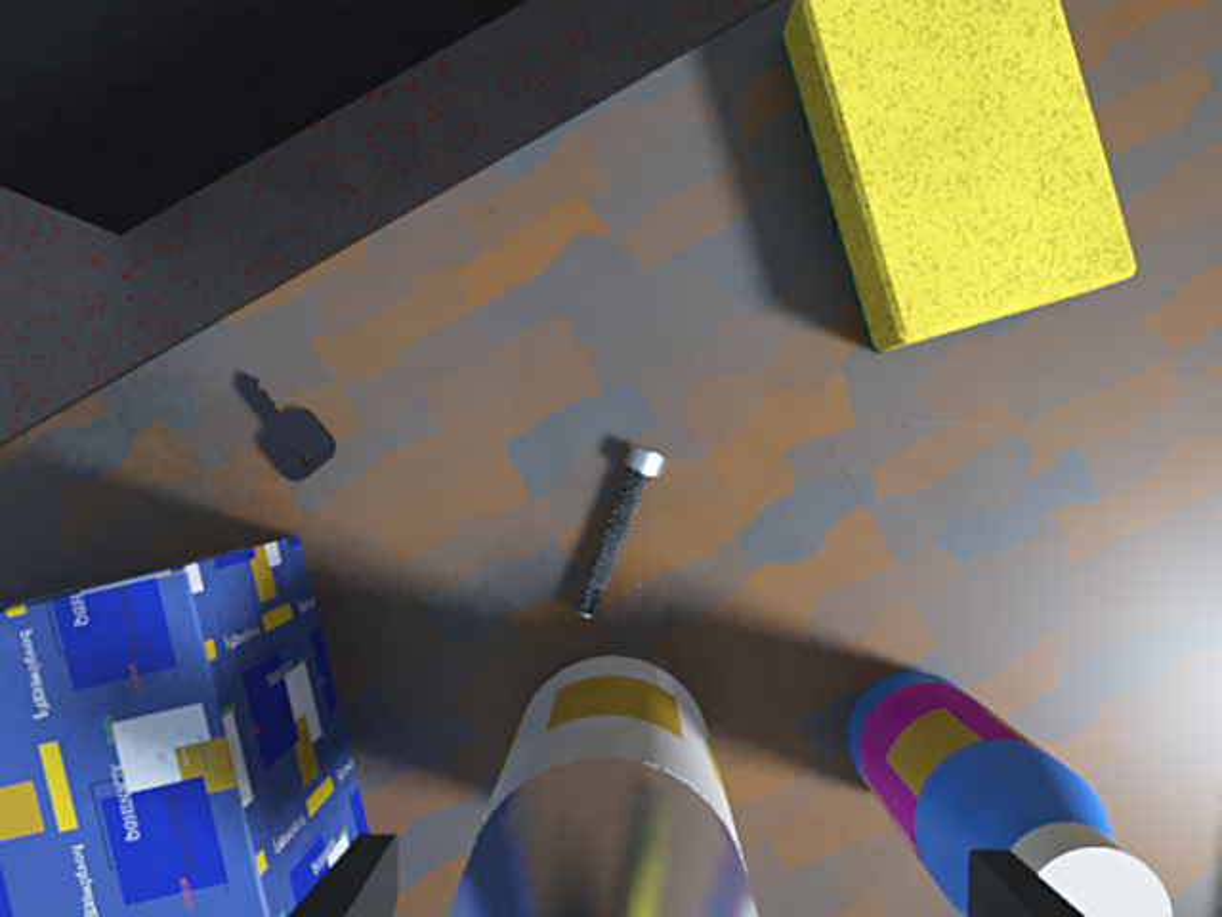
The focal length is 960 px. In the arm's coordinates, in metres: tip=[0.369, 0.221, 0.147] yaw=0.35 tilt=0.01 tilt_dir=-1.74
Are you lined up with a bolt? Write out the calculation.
Bolt: pixel (617, 528)
Where the gripper would land: (653, 644)
Error right in the image ≈ -0.012 m
Error up in the image ≈ 0.038 m
Image right, in the arm's axes = (cos(yaw), sin(yaw)) = (cos(0.35), sin(0.35)) = (0.939, 0.343)
Image up, in the arm's axes = (-sin(yaw), cos(yaw)) = (-0.343, 0.939)
Move = error right × image right + error up × image up = -0.012 × (0.939, 0.343) + 0.038 × (-0.343, 0.939) = (-0.024, 0.032) m
New position = tip + move = (0.369, 0.221) + (-0.024, 0.032) = (0.345, 0.253) m
Length of the move = √((-0.024)² + 0.032²) = 0.040 m
Lined up (within 0.02 m)? 0.040 ≥ 0.02, so no
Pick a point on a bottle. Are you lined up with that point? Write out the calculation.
Bottle: pixel (608, 803)
Where the gripper would land: (653, 644)
Error right in the image ≈ -0.012 m
Error up in the image ≈ -0.003 m
Image right, in the arm's axes = (cos(yaw), sin(yaw)) = (cos(0.35), sin(0.35)) = (0.939, 0.343)
Image up, in the arm's axes = (-sin(yaw), cos(yaw)) = (-0.343, 0.939)
Move = error right × image right + error up × image up = -0.012 × (0.939, 0.343) + (-0.003) × (-0.343, 0.939) = (-0.010, -0.007) m
New position = tip + move = (0.369, 0.221) + (-0.010, -0.007) = (0.359, 0.214) m
Length of the move = √((-0.010)² + (-0.007)²) = 0.012 m
Lined up (within 0.02 m)? 0.012 < 0.02, so yes
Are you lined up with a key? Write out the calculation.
Key: pixel (287, 432)
Where the gripper would land: (653, 644)
Error right in the image ≈ -0.120 m
Error up in the image ≈ 0.066 m
Image right, in the arm's axes = (cos(yaw), sin(yaw)) = (cos(0.35), sin(0.35)) = (0.939, 0.343)
Image up, in the arm's axes = (-sin(yaw), cos(yaw)) = (-0.343, 0.939)
Move = error right × image right + error up × image up = -0.120 × (0.939, 0.343) + 0.066 × (-0.343, 0.939) = (-0.135, 0.021) m
New position = tip + move = (0.369, 0.221) + (-0.135, 0.021) = (0.234, 0.242) m
Length of the move = √((-0.135)² + 0.021²) = 0.137 m
Lined up (within 0.02 m)? 0.137 ≥ 0.02, so no
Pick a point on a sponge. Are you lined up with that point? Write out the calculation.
Sponge: pixel (953, 159)
Where the gripper would land: (653, 644)
Error right in the image ≈ 0.081 m
Error up in the image ≈ 0.147 m
Image right, in the arm's axes = (cos(yaw), sin(yaw)) = (cos(0.35), sin(0.35)) = (0.939, 0.343)
Image up, in the arm's axes = (-sin(yaw), cos(yaw)) = (-0.343, 0.939)
Move = error right × image right + error up × image up = 0.081 × (0.939, 0.343) + 0.147 × (-0.343, 0.939) = (0.026, 0.166) m
New position = tip + move = (0.369, 0.221) + (0.026, 0.166) = (0.395, 0.387) m
Length of the move = √(0.026² + 0.166²) = 0.168 m
Lined up (within 0.02 m)? 0.168 ≥ 0.02, so no
